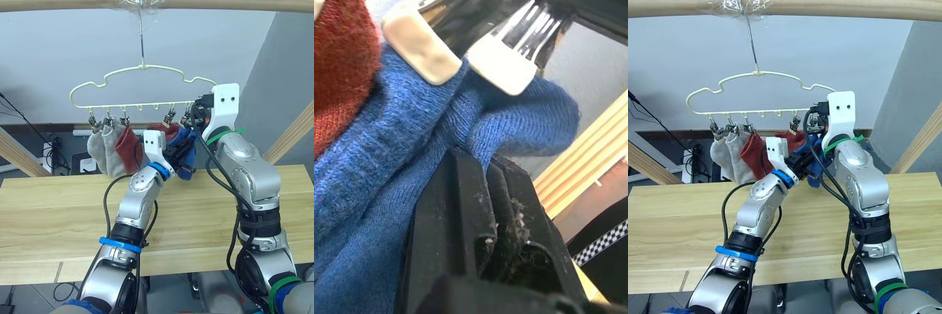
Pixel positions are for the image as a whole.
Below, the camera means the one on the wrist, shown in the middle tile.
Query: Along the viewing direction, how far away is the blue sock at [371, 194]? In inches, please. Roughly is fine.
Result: 3in
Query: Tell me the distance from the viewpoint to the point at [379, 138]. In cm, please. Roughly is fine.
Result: 7cm
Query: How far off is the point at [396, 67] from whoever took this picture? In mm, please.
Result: 72mm
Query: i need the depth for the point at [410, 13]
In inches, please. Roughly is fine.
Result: 3in
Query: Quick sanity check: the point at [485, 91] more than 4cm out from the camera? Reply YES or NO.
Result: YES
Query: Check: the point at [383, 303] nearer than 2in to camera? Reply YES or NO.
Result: NO
